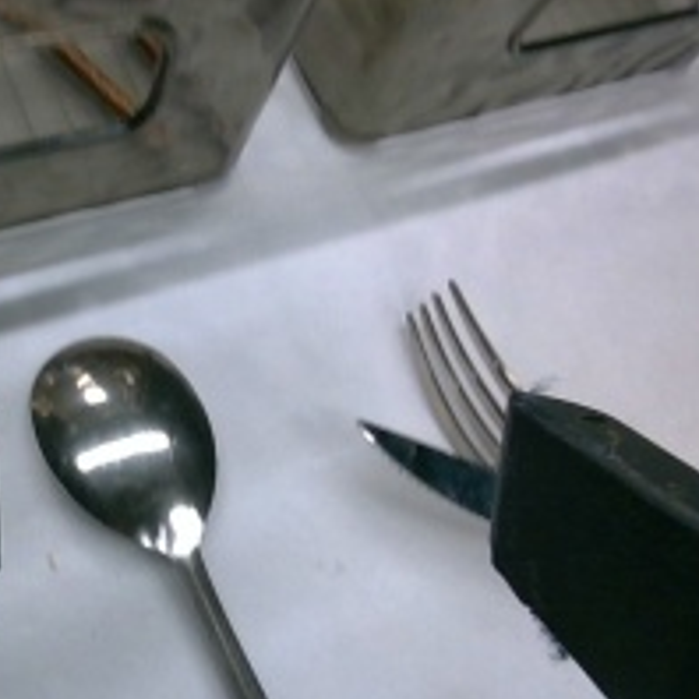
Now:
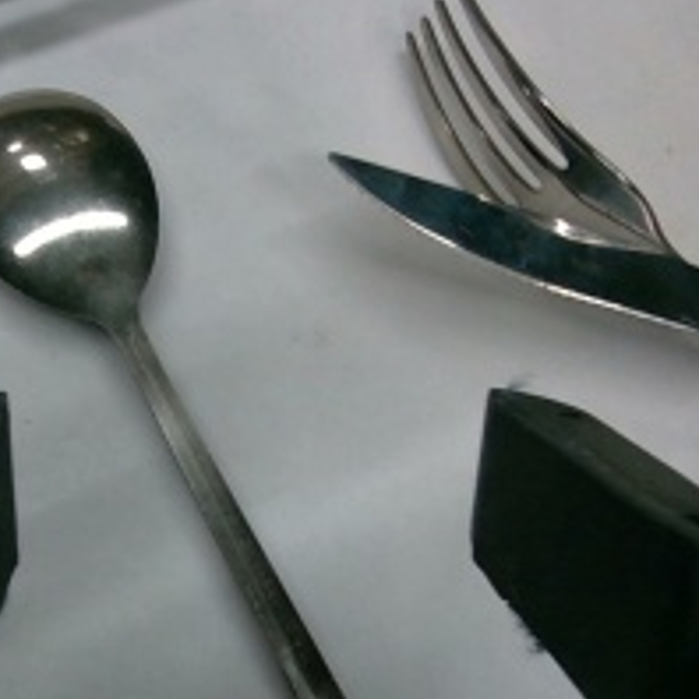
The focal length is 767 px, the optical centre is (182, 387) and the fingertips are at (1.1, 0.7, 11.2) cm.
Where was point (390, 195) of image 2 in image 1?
[405, 460]
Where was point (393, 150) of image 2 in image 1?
[397, 408]
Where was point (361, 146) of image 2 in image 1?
[373, 404]
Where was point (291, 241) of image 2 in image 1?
[315, 481]
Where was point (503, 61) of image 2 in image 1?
[480, 342]
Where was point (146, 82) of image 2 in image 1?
[200, 336]
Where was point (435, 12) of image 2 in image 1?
[433, 303]
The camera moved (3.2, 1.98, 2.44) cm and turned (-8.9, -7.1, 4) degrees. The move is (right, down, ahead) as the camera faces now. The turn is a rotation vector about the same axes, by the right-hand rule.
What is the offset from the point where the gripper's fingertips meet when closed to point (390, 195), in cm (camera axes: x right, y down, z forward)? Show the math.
Match in image 1: (405, 460)
Lens distortion: small
With the camera's turn undone = (405, 460) rotated by (8.9, 7.1, -4) degrees = (513, 321)
Shift in y = 321 − 195 = 126 px
Pixels from centre = 321 − 387 = -66 px
Depth = (focal length × move down − pixels from centre × move ahead) / shift = (767 × 1.98 − (-66) × 2.44) / 126 = (1518.66 − (-161.04)) / 126 = 1679.7 / 126 = 13.3 cm
Right of the camera = (x − centre x) × depth / focal length = (390 − 182) × 13.3 / 767 = 3.6 cm
Down from the camera = (y − centre y) × depth / focal length = (195 − 387) × 13.3 / 767 = -3.3 cm
Offset = (right, down, depth) − fingertips = (3.6, -3.3, 13.3) − (1.1, 0.7, 11.2) = (2.5, -4.0, 2.1) cm
Is that point where the fingertips would close? no
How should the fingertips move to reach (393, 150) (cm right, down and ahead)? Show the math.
Match in image 1: (397, 408)
Lens distortion: small
With the camera's turn undone = (397, 408) rotated by (8.9, 7.1, -4) degrees = (503, 267)
Shift in y = 267 − 150 = 117 px
Pixels from centre = 267 − 387 = -120 px
Depth = (focal length × move down − pixels from centre × move ahead) / shift = (767 × 1.98 − (-120) × 2.44) / 117 = (1518.66 − (-292.8)) / 117 = 1811.46 / 117 = 15.5 cm
Right of the camera = (x − centre x) × depth / focal length = (393 − 182) × 15.5 / 767 = 4.3 cm
Down from the camera = (y − centre y) × depth / focal length = (150 − 387) × 15.5 / 767 = -4.8 cm
Offset = (right, down, depth) − fingertips = (4.3, -4.8, 15.5) − (1.1, 0.7, 11.2) = (3.2, -5.5, 4.3) cm
Is that point where the fingertips would close? no
